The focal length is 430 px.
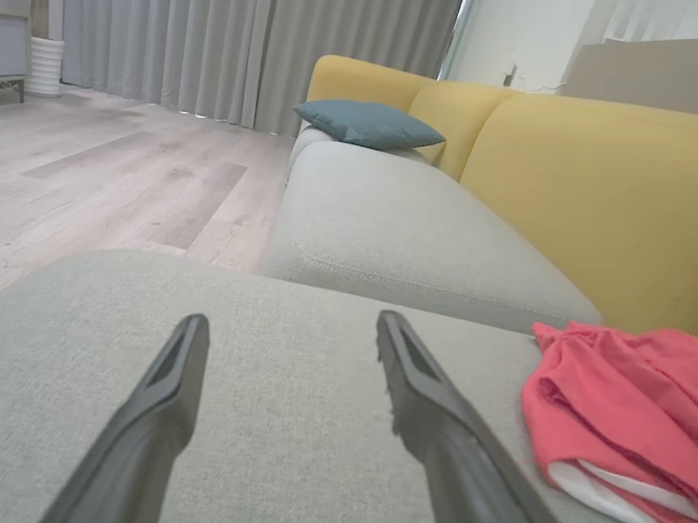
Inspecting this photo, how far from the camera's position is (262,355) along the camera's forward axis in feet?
1.076

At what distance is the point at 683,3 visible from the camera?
64.96 inches

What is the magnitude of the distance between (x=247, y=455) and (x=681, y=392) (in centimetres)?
30.1

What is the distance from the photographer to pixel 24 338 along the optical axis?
0.919ft

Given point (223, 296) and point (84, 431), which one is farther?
point (223, 296)

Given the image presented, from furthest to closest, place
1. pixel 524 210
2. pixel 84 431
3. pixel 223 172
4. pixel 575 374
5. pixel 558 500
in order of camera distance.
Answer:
1. pixel 223 172
2. pixel 524 210
3. pixel 575 374
4. pixel 558 500
5. pixel 84 431

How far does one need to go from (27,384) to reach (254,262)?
1.067 metres

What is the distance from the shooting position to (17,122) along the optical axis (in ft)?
6.538

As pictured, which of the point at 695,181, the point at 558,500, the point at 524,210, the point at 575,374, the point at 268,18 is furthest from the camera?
the point at 268,18

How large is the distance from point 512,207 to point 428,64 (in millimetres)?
2688

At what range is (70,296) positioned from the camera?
0.338m

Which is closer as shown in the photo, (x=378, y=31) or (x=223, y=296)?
(x=223, y=296)

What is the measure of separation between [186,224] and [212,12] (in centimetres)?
258.8

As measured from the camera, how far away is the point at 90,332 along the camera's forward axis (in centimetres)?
30.2

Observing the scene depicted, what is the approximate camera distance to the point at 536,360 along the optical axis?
44.8cm

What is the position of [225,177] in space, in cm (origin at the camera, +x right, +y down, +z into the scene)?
(-60.3, -41.0, 206.3)

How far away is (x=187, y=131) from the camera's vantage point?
9.281 feet

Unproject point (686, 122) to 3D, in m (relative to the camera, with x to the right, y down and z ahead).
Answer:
(0.597, -0.248, 0.838)

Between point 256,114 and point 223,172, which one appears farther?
point 256,114

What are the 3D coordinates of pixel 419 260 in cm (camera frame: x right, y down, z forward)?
(11.0, -0.1, 69.8)

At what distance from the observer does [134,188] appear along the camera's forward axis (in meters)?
1.599

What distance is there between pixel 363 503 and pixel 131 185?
169.8 centimetres

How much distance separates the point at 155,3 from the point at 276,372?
3.818 meters
